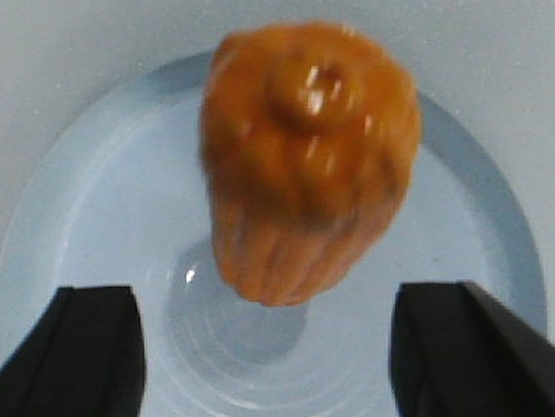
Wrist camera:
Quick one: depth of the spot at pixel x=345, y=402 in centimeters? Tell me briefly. Roughly 25.5 centimetres from the viewpoint.
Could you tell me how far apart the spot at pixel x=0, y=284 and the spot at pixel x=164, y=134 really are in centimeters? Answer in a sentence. The distance is about 7.6 centimetres.
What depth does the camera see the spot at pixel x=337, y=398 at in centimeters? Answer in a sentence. That's 25.5 centimetres.
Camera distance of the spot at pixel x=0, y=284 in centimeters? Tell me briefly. 23.5 centimetres, roughly.
